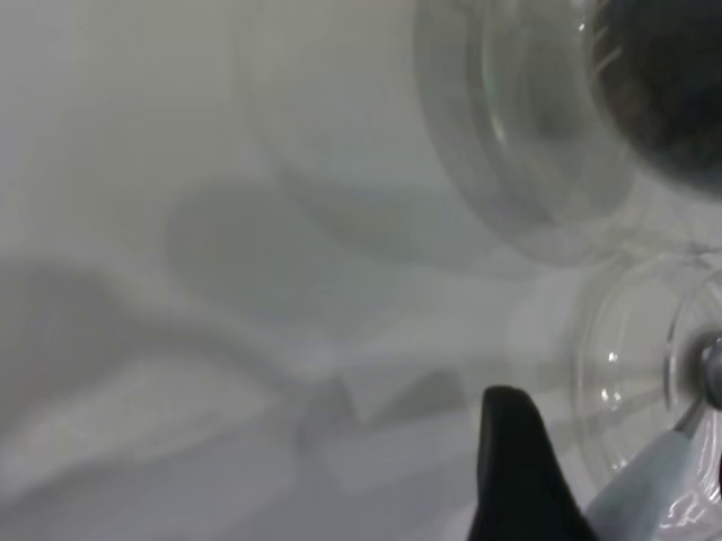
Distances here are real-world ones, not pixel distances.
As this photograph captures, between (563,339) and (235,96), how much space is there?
11.5cm

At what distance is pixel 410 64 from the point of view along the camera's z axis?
18.4 cm

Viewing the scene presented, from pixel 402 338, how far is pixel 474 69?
8.1 cm

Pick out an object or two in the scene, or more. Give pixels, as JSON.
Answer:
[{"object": "handle", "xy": [660, 490]}]

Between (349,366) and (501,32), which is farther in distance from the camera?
(501,32)

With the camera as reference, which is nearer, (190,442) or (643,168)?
(190,442)

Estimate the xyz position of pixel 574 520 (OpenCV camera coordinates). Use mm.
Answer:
(25, 29, 84)

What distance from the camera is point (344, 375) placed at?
0.161m

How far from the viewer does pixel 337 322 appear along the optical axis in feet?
0.530

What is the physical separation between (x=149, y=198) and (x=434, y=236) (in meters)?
0.074

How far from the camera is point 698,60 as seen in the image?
14.6cm

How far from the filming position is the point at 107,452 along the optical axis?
0.130 metres

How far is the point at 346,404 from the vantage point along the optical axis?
160 mm

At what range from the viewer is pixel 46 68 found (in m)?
0.133

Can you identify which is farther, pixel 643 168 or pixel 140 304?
pixel 643 168

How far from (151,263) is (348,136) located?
59 millimetres

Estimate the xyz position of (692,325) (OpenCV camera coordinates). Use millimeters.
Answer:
(110, 16, 237)

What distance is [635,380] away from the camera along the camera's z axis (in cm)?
21.7
